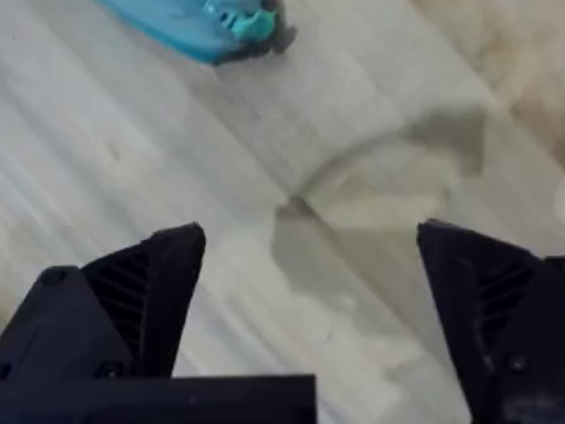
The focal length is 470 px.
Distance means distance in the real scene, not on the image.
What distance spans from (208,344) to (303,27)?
0.769 ft

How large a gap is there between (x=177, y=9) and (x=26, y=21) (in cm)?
15.3

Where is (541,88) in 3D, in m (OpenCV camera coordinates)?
(0.148, -0.071, 0.259)

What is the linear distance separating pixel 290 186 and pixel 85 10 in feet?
0.614

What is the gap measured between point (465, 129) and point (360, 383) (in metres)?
0.186

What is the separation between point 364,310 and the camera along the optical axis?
0.316 m

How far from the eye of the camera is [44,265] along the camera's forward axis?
38.5cm

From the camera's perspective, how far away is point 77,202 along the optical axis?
1.194 feet

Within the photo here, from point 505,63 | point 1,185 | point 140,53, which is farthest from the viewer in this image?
point 1,185

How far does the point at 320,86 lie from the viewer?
29.4cm

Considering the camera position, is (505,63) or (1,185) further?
(1,185)

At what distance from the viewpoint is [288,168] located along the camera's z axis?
311 millimetres

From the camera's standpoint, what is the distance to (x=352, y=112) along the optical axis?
292mm

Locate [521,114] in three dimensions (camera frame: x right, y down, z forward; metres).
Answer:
(0.139, -0.056, 0.264)

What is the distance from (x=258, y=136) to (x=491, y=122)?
14.5 centimetres

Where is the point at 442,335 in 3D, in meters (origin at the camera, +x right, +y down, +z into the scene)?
(0.105, 0.081, 0.304)

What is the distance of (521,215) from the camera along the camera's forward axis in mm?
275

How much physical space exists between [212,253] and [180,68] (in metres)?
0.130

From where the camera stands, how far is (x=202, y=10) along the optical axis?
25.5 centimetres

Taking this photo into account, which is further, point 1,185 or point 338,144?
point 1,185

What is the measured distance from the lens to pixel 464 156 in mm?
278

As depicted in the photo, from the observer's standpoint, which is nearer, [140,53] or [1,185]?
[140,53]

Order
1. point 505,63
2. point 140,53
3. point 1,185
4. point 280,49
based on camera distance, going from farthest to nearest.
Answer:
point 1,185
point 140,53
point 280,49
point 505,63
